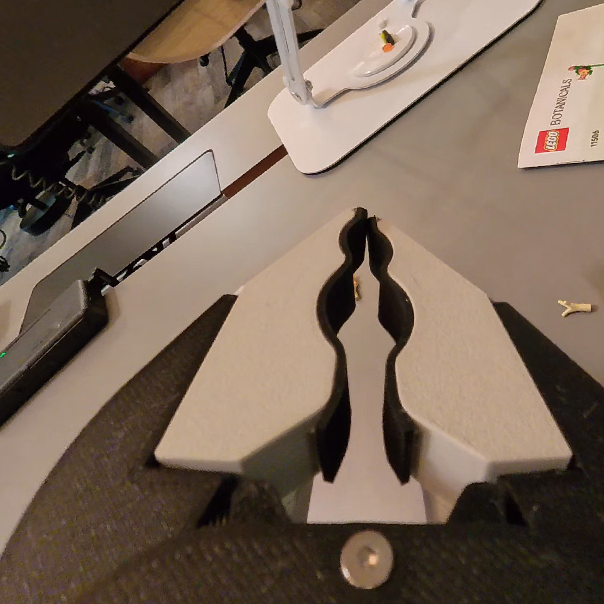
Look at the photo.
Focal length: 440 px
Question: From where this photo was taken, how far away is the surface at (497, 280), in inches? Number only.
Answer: 7.6

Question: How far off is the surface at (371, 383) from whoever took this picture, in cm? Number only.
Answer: 21.1

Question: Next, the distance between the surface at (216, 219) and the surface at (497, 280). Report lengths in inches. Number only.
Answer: 10.0

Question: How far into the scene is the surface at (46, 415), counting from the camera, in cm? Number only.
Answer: 37.9

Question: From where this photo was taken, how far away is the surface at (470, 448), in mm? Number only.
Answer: 65

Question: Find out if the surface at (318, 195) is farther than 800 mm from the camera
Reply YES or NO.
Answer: NO

